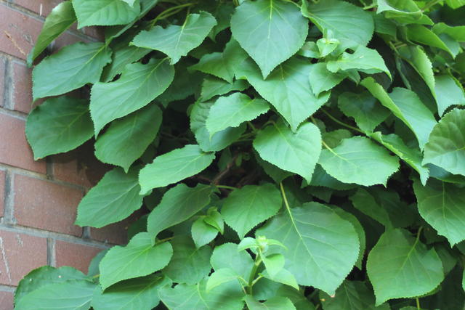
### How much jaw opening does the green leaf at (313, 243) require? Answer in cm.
I'd say 12.0 centimetres.

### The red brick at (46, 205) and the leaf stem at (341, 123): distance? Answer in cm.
Straight line: 44.6 centimetres.

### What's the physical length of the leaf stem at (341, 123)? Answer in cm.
Roughly 7.3 centimetres at its longest.

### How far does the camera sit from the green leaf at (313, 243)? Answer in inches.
Maybe 46.5 inches.

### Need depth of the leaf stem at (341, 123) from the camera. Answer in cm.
130.4 centimetres, roughly.

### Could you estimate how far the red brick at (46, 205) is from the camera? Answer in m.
Roughly 1.285 metres from the viewpoint.

